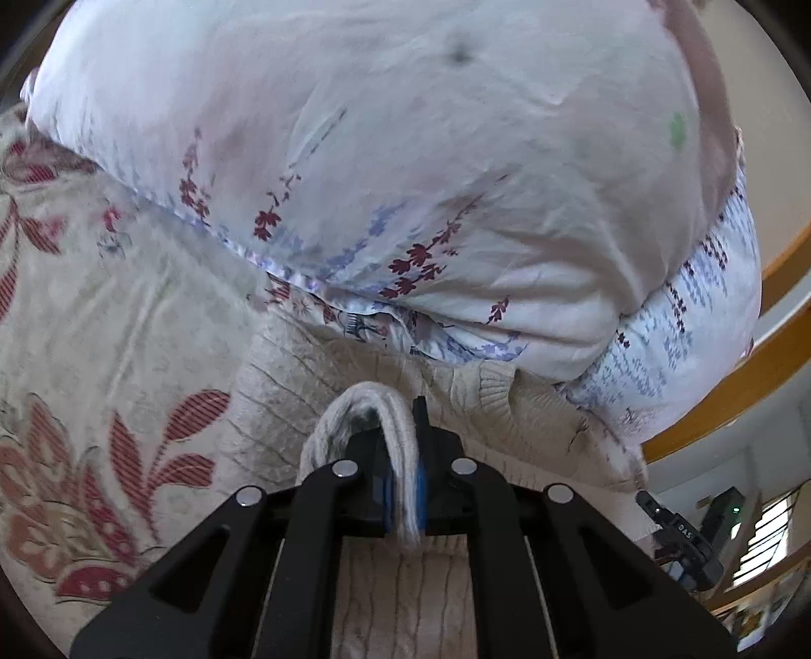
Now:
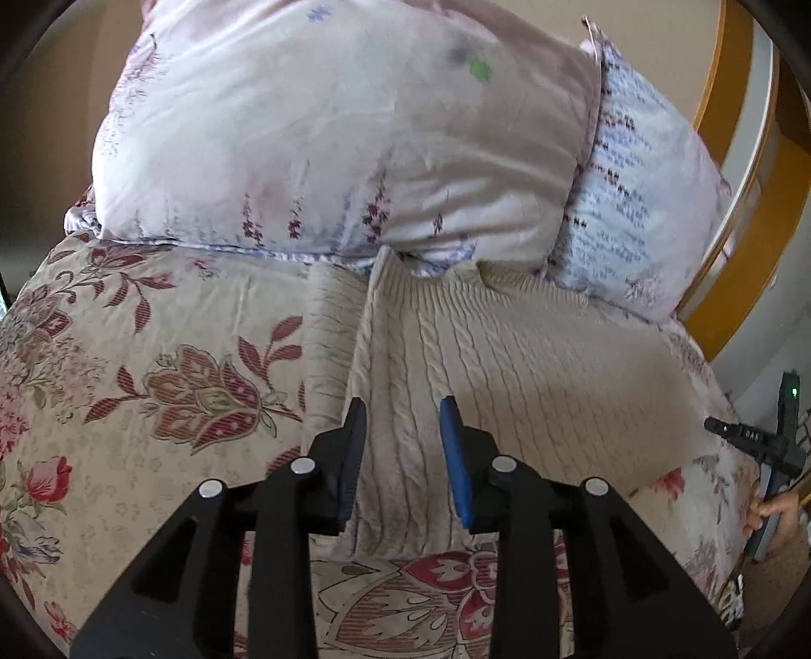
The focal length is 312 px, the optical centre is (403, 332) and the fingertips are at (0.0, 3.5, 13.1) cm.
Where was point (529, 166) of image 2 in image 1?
[635, 275]
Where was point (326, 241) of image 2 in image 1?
[313, 264]
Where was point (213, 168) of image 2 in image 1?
[164, 59]
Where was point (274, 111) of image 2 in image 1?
out of view
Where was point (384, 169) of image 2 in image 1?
[477, 197]
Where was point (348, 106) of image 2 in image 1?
[484, 48]
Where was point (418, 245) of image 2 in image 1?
[451, 320]
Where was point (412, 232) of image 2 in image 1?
[456, 309]
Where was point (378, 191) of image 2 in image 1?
[446, 230]
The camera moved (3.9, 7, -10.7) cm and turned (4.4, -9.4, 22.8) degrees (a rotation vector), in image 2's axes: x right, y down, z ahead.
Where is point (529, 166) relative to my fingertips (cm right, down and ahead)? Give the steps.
Match in image 1: (635, 275)
Lens distortion: too large to triangulate
Depth by eye ≈ 25.5 cm
Right of the camera ≈ 12.3 cm
Down from the camera ≈ -16.3 cm
Offset = (right, down, depth) - fingertips = (12.3, -16.3, 25.5) - (0.0, 3.5, 13.1) = (12.3, -19.8, 12.4) cm
Is that point where the fingertips would close? no
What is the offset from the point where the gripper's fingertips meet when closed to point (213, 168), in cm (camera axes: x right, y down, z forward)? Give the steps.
Match in image 1: (164, 59)
Lens distortion: too large to triangulate
Depth by eye ≈ 17.7 cm
Right of the camera ≈ -14.2 cm
Down from the camera ≈ -12.3 cm
Offset = (right, down, depth) - fingertips = (-14.2, -12.3, 17.7) - (0.0, 3.5, 13.1) = (-14.2, -15.8, 4.6) cm
Is that point where the fingertips would close? no
